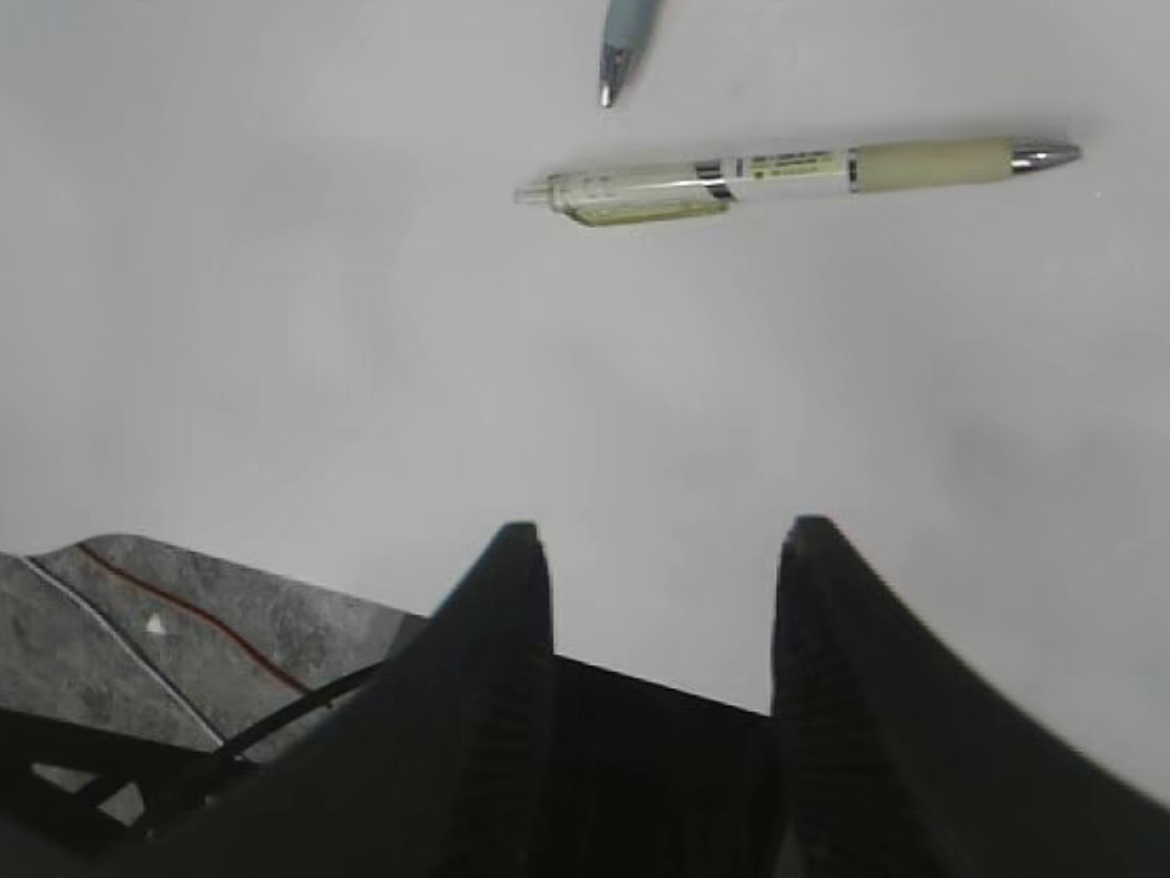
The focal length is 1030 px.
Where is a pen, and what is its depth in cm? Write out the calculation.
Location: (689, 188)
Opposite edges: (534, 205), (1080, 151)
Apparent span = √((1080 − 534)² + (205 − 151)²) = 549 px
Real span ≈ 14.7 cm
Depth = focal length × real span / apparent span = 1030 × 14.7 / 549 = 27.6 cm
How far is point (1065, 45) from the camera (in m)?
0.255
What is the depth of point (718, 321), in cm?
29.7
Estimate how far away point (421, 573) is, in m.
0.349
